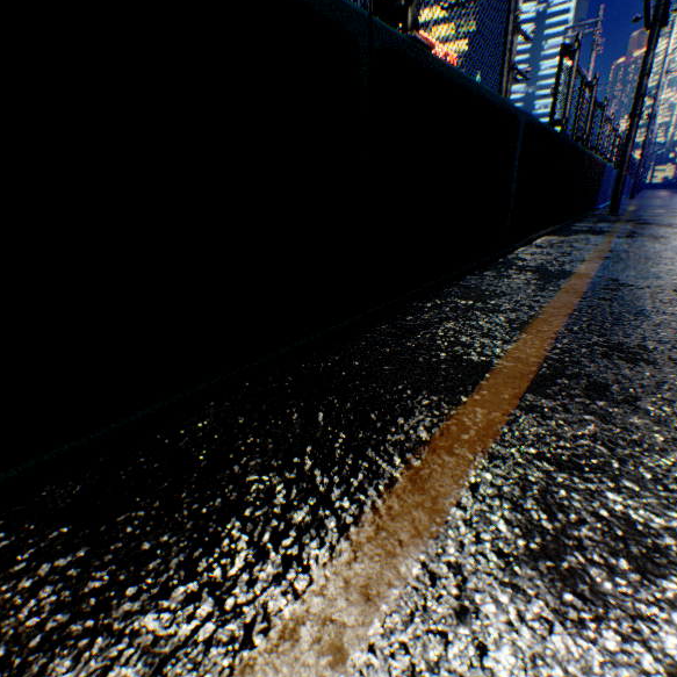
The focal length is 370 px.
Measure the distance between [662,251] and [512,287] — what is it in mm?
2527

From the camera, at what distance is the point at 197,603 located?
605mm

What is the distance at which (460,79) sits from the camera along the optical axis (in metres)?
2.46

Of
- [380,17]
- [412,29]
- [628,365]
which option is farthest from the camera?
[380,17]

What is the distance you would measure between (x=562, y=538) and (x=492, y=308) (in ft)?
5.14

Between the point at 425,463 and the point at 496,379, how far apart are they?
55cm

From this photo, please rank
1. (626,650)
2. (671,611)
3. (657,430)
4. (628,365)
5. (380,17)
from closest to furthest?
(626,650) → (671,611) → (657,430) → (628,365) → (380,17)

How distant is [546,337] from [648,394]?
515mm

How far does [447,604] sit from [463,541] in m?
0.13

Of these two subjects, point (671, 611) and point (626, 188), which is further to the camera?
point (626, 188)

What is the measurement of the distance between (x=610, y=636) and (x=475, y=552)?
0.20m

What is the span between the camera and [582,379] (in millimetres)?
1303

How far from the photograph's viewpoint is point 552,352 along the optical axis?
152 cm

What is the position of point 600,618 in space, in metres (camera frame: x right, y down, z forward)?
(0.40, 0.43, 0.58)

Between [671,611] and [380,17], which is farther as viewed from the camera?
[380,17]

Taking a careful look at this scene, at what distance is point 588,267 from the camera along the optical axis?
3140 mm

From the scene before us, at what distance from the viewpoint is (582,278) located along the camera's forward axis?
9.11 feet

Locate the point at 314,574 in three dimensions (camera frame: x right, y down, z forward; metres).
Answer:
(-0.04, 0.41, 0.65)

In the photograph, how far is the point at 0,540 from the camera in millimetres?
720

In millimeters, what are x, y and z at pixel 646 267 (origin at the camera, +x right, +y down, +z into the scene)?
(2516, -580, 3083)

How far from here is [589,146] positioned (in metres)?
9.36

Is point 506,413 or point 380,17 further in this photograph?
point 380,17

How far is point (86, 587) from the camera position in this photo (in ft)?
2.07
